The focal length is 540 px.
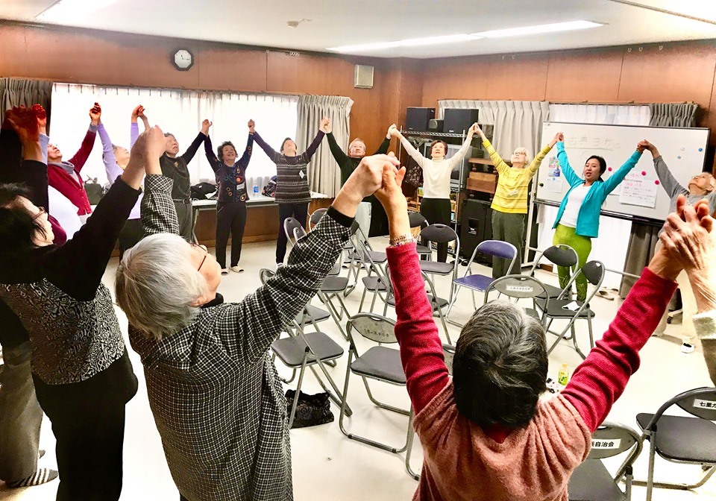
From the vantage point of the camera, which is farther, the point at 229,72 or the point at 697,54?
the point at 229,72

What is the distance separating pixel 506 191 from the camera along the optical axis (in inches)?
231

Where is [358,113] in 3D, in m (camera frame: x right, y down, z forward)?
(0.01, -2.11, 8.31)

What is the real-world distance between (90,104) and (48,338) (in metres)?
5.40

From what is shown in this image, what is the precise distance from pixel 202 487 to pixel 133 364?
9.02 feet

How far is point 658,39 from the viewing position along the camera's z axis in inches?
208

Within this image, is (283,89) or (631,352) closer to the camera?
(631,352)

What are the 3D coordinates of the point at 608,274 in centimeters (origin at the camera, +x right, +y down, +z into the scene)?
(296, 29, 636)

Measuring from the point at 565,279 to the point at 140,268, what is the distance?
4514 mm

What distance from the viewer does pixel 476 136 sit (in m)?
7.27

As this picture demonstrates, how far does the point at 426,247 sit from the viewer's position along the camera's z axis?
5.77m

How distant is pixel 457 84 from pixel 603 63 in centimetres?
223

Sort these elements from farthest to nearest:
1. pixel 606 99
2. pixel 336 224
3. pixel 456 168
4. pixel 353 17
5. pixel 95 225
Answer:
pixel 456 168, pixel 606 99, pixel 353 17, pixel 95 225, pixel 336 224

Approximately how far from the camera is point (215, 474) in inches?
56.8

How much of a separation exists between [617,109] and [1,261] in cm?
619

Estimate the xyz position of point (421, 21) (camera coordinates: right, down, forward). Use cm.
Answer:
(56, -202, 475)

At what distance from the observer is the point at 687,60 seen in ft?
17.7

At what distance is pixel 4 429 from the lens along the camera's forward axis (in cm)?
234

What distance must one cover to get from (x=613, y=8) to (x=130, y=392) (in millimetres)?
3905

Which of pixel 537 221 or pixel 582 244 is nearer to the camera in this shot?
pixel 582 244

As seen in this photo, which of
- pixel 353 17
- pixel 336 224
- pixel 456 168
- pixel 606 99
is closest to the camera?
pixel 336 224

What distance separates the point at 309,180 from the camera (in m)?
8.12

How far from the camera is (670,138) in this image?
17.7 ft
